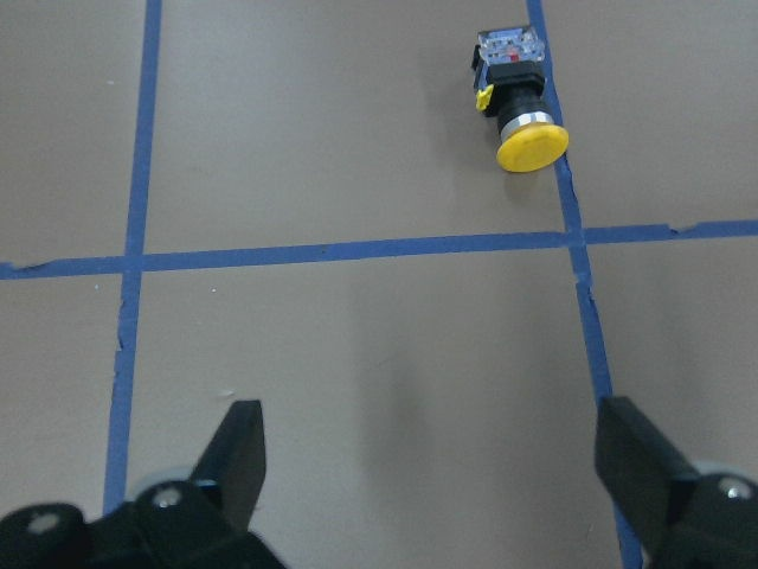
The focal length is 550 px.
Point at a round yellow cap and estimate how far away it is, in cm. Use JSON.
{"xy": [535, 145], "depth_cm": 29.2}
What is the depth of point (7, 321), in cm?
28.4
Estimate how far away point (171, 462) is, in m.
0.261
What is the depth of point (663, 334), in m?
0.280
